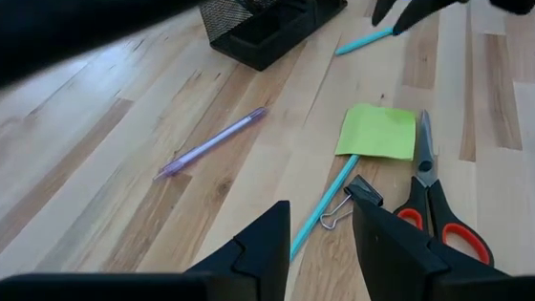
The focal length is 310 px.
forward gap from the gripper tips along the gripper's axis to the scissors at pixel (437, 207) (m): 0.140
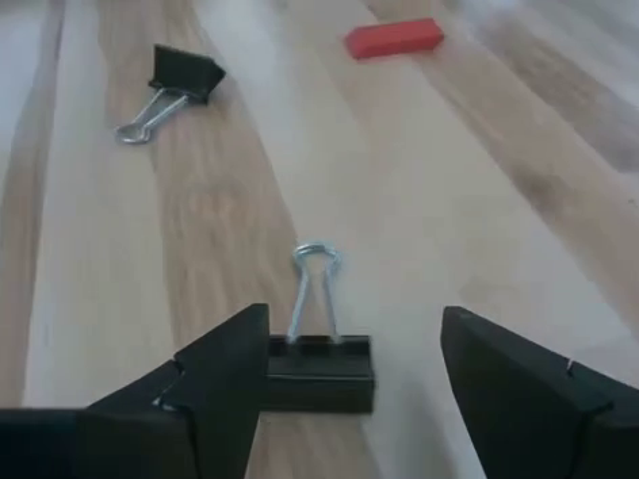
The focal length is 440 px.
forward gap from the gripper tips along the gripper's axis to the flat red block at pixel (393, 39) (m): 0.158
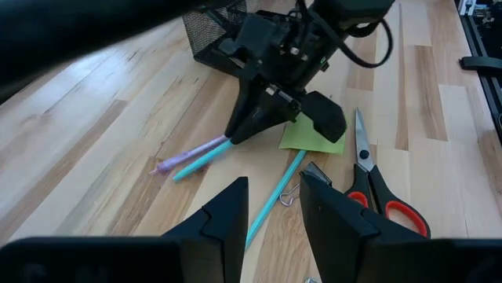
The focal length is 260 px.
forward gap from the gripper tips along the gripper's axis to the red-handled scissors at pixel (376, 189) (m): 0.136
